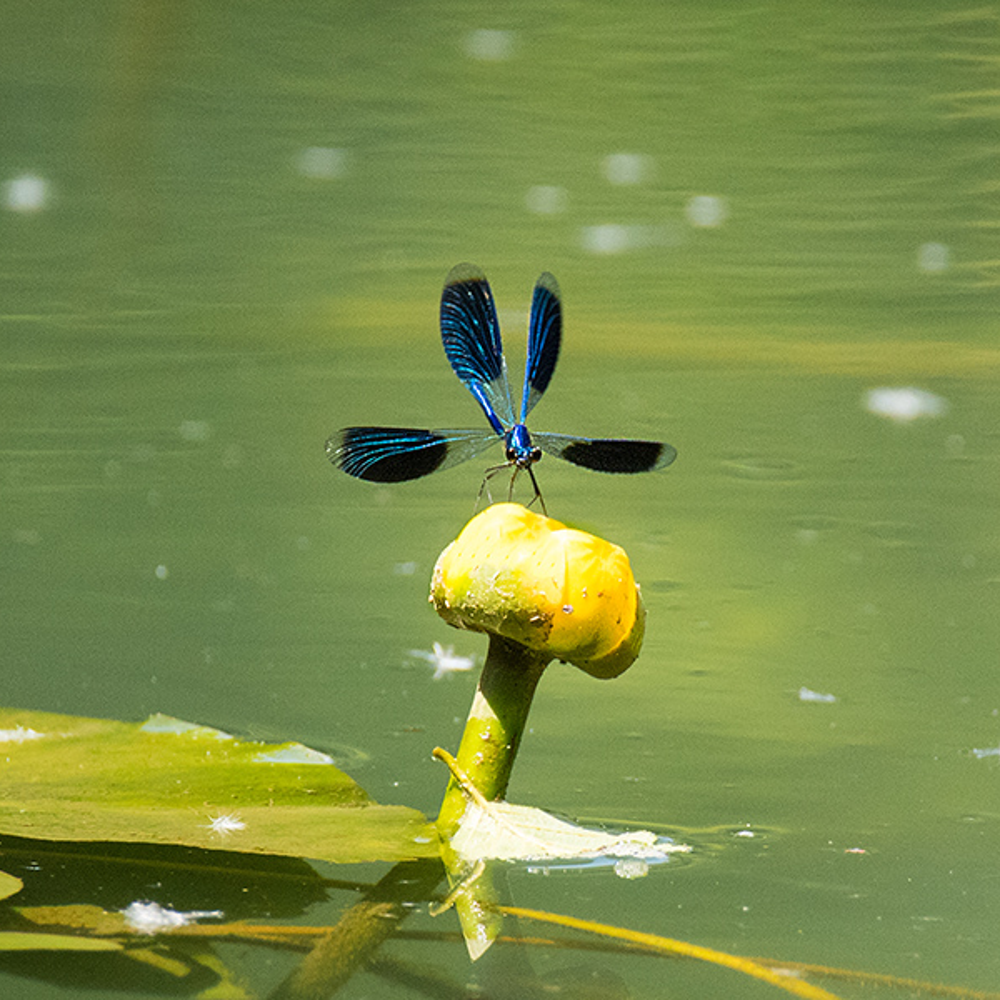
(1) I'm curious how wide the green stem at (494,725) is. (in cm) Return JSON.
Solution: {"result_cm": 0.9}
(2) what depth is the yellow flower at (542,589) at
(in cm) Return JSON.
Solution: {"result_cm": 32.0}
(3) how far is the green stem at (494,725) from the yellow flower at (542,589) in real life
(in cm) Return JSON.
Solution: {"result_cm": 3.1}
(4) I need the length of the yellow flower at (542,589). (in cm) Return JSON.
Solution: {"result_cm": 3.3}
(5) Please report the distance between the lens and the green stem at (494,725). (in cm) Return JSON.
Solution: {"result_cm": 33.9}
